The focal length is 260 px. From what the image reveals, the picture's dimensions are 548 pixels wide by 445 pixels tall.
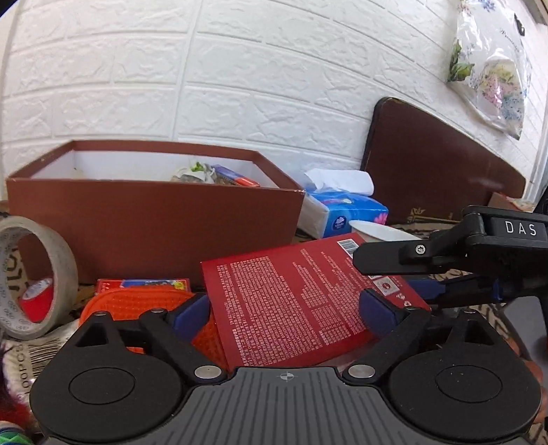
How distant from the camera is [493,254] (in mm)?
86

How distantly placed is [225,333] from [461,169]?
647 millimetres

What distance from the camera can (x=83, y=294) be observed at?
0.18m

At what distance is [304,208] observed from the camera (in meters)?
0.38

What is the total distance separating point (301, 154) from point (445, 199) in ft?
1.31

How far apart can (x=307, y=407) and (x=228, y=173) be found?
312 mm

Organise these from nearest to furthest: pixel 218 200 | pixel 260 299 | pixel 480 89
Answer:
pixel 260 299 → pixel 218 200 → pixel 480 89

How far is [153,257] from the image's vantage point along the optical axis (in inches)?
8.15

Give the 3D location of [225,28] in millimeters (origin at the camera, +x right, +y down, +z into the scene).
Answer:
(-69, -270, 285)

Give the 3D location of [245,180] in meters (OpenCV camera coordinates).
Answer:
(-0.035, -0.051, 0.317)

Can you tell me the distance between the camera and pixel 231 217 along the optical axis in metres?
0.21

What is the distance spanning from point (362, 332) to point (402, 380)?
82 mm

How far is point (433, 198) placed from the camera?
52.3cm

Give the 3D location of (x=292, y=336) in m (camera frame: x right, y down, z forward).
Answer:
(0.010, 0.060, 0.129)

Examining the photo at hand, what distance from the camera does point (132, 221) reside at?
18.6cm

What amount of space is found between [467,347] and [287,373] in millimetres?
55

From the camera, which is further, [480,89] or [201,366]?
[480,89]

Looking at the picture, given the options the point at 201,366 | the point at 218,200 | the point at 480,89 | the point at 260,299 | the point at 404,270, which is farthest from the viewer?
the point at 480,89

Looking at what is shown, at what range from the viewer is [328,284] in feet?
0.53

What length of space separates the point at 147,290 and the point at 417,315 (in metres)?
0.18

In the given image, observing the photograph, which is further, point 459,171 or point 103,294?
point 459,171

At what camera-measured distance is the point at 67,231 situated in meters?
0.17

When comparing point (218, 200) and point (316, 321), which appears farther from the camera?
point (218, 200)
